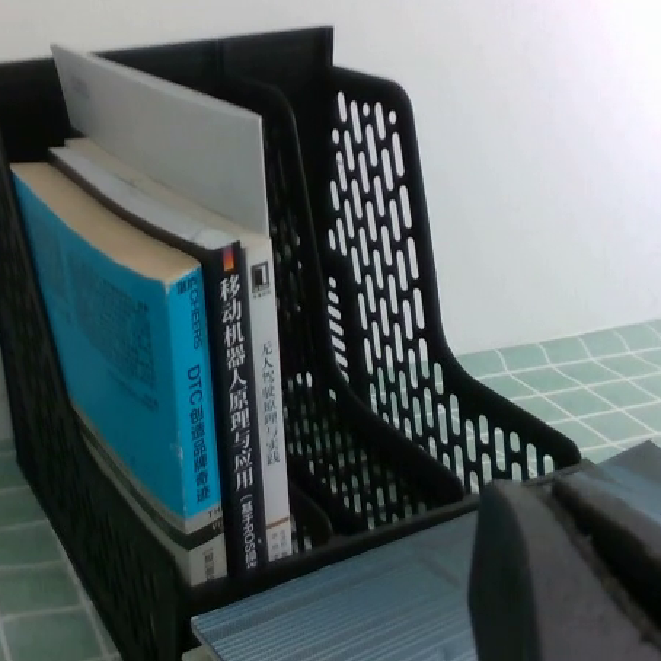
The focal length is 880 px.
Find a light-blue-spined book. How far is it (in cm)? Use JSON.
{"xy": [123, 293], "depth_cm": 33.8}
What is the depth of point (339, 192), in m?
0.640
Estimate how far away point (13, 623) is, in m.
0.498
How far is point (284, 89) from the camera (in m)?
0.609
